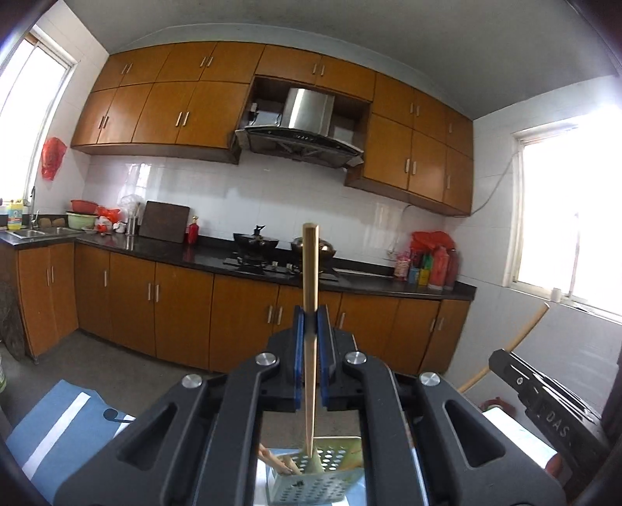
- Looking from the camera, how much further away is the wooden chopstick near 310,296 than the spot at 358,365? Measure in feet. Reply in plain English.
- Measured from the camera, the wooden chopstick near 310,296 sits behind the spot at 358,365 by 0.1 feet.
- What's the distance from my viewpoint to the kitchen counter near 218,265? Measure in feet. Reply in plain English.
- Looking through the camera, the kitchen counter near 218,265 is about 4.4 feet away.
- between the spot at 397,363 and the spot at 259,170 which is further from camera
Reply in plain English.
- Ranking the spot at 397,363 and the spot at 259,170 by depth, the farther comes out as the spot at 259,170.
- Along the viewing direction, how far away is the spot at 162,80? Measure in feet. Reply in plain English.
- The distance between the camera and the spot at 162,80 comes out to 4.1 feet.
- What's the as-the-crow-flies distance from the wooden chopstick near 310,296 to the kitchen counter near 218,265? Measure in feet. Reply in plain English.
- Between the wooden chopstick near 310,296 and the kitchen counter near 218,265, the distance is 4.5 feet.
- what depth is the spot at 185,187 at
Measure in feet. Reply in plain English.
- In this image, the depth of the spot at 185,187 is roughly 5.7 feet.
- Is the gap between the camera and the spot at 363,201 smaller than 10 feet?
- yes
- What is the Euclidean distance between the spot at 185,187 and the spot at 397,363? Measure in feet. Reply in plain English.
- Going straight from the spot at 185,187 to the spot at 397,363 covers 7.2 feet.
